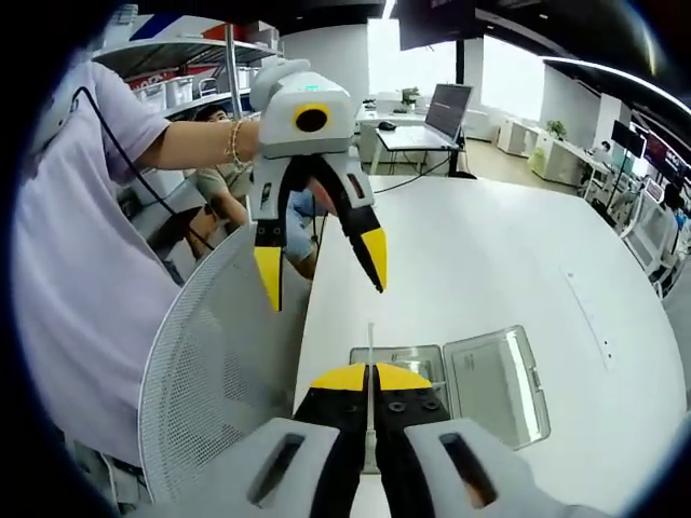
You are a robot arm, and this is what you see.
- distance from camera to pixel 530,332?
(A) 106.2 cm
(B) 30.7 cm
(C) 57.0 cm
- B
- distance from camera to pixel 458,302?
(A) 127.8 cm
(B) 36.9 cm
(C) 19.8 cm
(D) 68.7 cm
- B
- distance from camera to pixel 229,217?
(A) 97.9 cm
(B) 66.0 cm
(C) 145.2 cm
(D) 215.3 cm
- A
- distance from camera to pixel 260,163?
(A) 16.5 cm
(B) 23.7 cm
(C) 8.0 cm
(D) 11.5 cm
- A
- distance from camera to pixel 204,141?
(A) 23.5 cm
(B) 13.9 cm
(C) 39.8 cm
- A
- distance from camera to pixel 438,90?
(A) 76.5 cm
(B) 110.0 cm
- A
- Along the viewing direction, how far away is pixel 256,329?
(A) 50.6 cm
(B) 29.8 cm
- B
